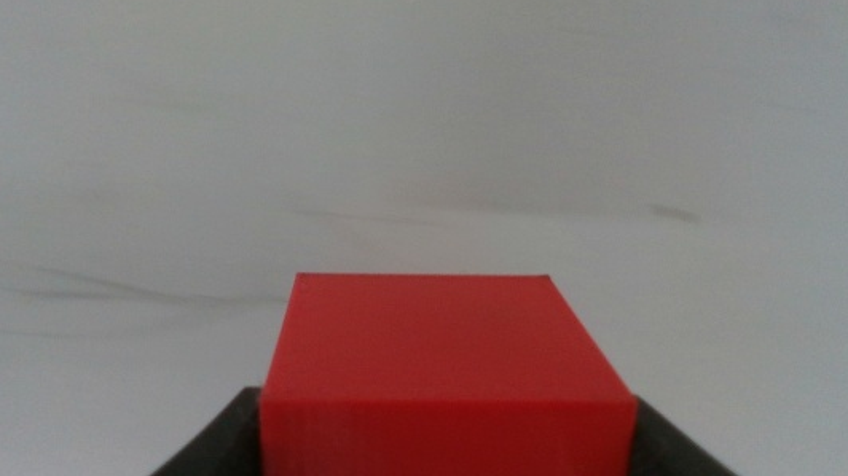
I want to know how far the red cube at (450, 403) is from the camera. Report lengths in m. Round it. Tell me briefly. I'd estimate 0.11 metres.
